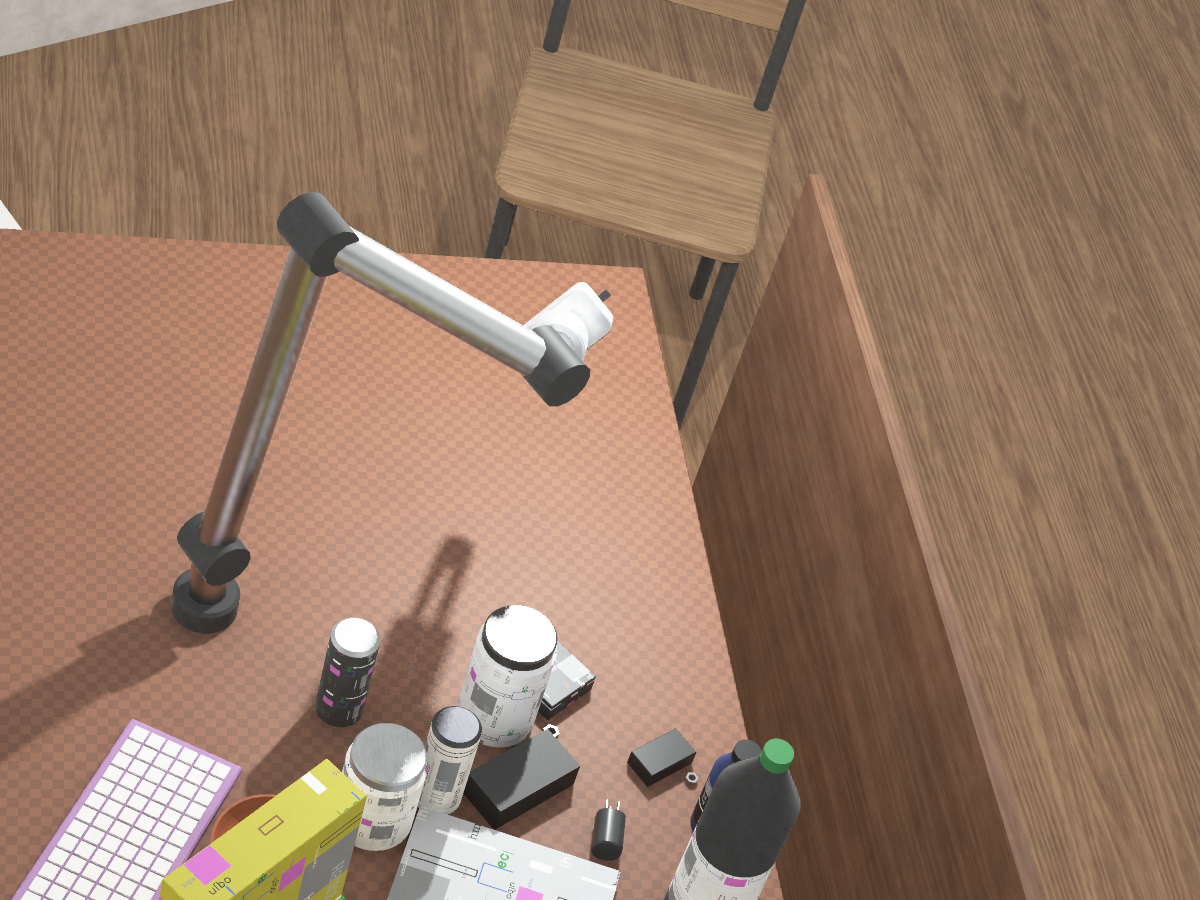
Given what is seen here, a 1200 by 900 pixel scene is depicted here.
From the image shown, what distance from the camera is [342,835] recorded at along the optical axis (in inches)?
86.58

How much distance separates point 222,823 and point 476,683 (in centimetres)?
30.8

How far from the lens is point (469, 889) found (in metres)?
2.460

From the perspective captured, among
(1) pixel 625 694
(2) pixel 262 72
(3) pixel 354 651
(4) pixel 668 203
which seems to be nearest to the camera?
(3) pixel 354 651

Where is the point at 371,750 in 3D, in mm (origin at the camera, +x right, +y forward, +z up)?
(-233, 2420, -306)

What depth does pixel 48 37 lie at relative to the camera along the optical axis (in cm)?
452.4

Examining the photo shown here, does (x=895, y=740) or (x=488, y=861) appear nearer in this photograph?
(x=488, y=861)

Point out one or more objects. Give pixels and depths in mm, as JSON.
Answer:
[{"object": "keyboard", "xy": [133, 820], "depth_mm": 2426}, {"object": "jar", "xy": [509, 673], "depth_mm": 2510}]

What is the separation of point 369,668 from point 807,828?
0.770 meters

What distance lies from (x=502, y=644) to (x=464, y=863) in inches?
9.11

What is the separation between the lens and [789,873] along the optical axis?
121.74 inches

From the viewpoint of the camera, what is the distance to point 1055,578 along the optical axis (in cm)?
416.5

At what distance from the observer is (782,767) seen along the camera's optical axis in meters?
2.289

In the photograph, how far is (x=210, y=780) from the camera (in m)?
2.479

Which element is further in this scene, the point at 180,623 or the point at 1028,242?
the point at 1028,242

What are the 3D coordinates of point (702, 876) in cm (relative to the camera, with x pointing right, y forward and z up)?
(10.3, 239.7, -43.1)

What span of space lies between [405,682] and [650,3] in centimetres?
272.0

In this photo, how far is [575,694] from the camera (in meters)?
2.661
